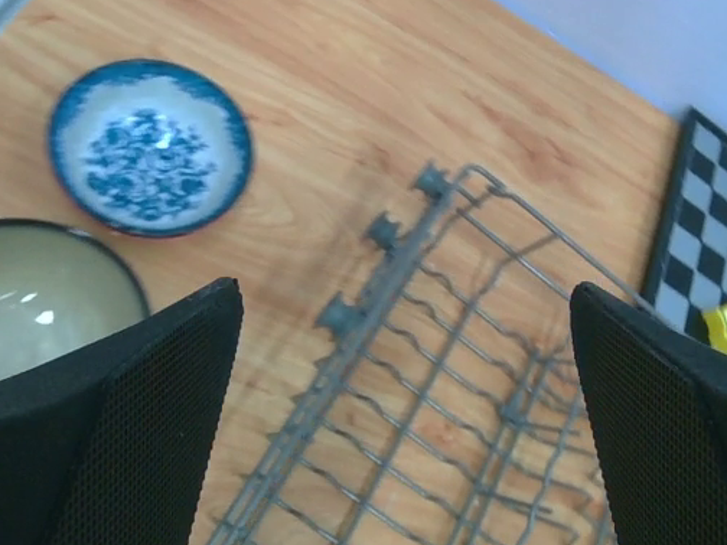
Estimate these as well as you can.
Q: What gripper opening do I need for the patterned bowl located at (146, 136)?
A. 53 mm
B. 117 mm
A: B
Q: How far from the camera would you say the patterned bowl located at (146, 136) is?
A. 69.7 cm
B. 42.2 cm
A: B
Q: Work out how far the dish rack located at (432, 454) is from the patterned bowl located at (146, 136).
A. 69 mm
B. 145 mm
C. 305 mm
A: C
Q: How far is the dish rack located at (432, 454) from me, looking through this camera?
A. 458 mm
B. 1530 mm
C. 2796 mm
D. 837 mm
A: A
